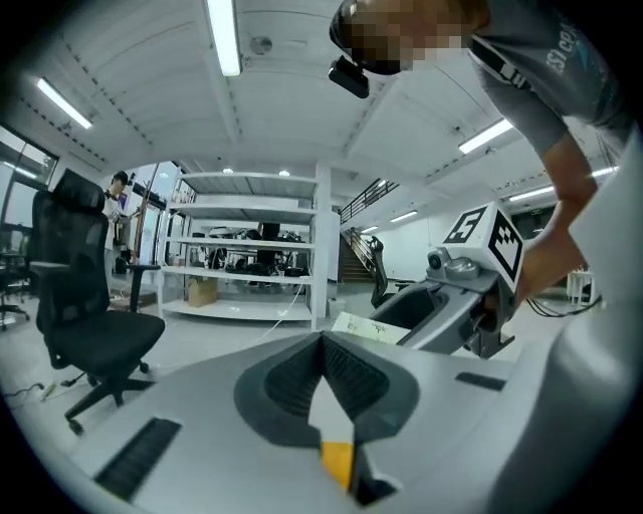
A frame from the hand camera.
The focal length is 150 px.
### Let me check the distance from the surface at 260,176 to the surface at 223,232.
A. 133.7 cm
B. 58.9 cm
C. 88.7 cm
C

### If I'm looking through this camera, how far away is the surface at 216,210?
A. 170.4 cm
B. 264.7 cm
A

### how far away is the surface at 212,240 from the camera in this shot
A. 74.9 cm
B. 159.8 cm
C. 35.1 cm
B

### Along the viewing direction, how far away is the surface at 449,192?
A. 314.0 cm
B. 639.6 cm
A

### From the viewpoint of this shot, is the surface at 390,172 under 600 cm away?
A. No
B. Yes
B

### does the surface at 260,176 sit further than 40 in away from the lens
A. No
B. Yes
B

